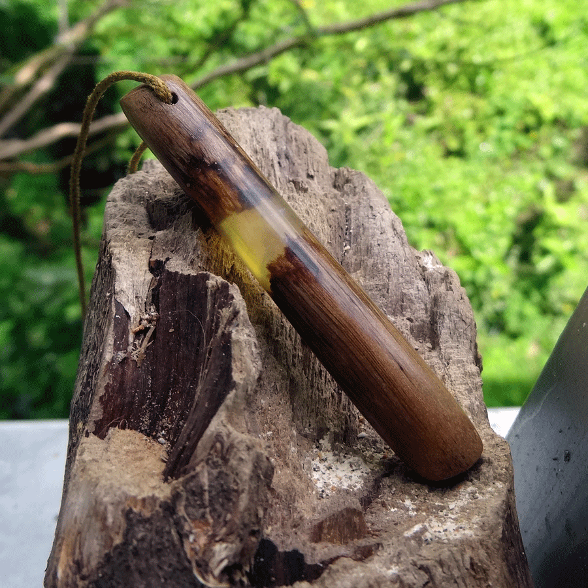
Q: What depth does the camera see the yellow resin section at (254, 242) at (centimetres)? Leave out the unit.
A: 10.3
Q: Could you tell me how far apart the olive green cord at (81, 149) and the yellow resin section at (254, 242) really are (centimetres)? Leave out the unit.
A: 3.5
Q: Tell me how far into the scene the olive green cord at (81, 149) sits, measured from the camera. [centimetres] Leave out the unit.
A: 12.3
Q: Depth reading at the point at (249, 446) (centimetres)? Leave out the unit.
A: 8.9
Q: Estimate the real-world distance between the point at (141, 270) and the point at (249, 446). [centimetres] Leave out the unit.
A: 3.0
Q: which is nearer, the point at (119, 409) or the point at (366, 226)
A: point at (119, 409)
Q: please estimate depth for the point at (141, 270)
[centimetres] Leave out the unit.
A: 10.8
